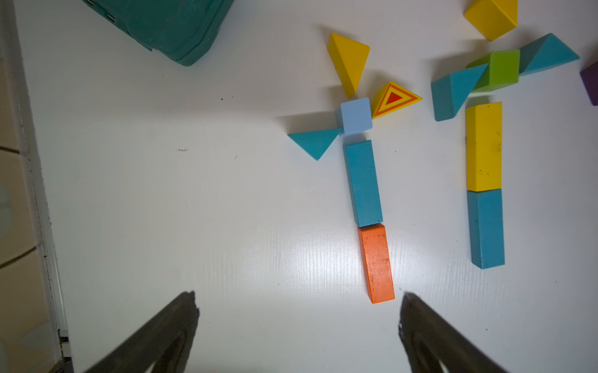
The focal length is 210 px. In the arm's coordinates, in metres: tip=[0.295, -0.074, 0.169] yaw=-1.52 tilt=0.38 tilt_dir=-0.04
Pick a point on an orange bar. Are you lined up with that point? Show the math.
Orange bar: at (372, 233)
Where the gripper would land: (294, 216)
Error right in the image ≈ 0.091 m
Error up in the image ≈ -0.017 m
Image right, in the arm's axes = (cos(yaw), sin(yaw)) = (cos(-1.52), sin(-1.52)) = (0.051, -0.999)
Image up, in the arm's axes = (-sin(yaw), cos(yaw)) = (0.999, 0.051)
Move = error right × image right + error up × image up = 0.091 × (0.051, -0.999) + (-0.017) × (0.999, 0.051) = (-0.012, -0.092) m
New position = tip + move = (0.295, -0.074) + (-0.012, -0.092) = (0.283, -0.166) m
Length of the move = √((-0.012)² + (-0.092)²) = 0.093 m
Lined up (within 0.02 m)? 0.093 ≥ 0.02, so no
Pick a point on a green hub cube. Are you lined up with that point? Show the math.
Green hub cube: at (501, 75)
Where the gripper would land: (294, 216)
Error right in the image ≈ 0.208 m
Error up in the image ≈ 0.141 m
Image right, in the arm's axes = (cos(yaw), sin(yaw)) = (cos(-1.52), sin(-1.52)) = (0.051, -0.999)
Image up, in the arm's axes = (-sin(yaw), cos(yaw)) = (0.999, 0.051)
Move = error right × image right + error up × image up = 0.208 × (0.051, -0.999) + 0.141 × (0.999, 0.051) = (0.151, -0.201) m
New position = tip + move = (0.295, -0.074) + (0.151, -0.201) = (0.446, -0.275) m
Length of the move = √(0.151² + (-0.201)²) = 0.251 m
Lined up (within 0.02 m)? 0.251 ≥ 0.02, so no
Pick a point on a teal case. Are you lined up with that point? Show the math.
Teal case: at (175, 27)
Where the gripper would land: (294, 216)
Error right in the image ≈ -0.101 m
Error up in the image ≈ 0.169 m
Image right, in the arm's axes = (cos(yaw), sin(yaw)) = (cos(-1.52), sin(-1.52)) = (0.051, -0.999)
Image up, in the arm's axes = (-sin(yaw), cos(yaw)) = (0.999, 0.051)
Move = error right × image right + error up × image up = -0.101 × (0.051, -0.999) + 0.169 × (0.999, 0.051) = (0.164, 0.110) m
New position = tip + move = (0.295, -0.074) + (0.164, 0.110) = (0.459, 0.036) m
Length of the move = √(0.164² + 0.110²) = 0.197 m
Lined up (within 0.02 m)? 0.197 ≥ 0.02, so no
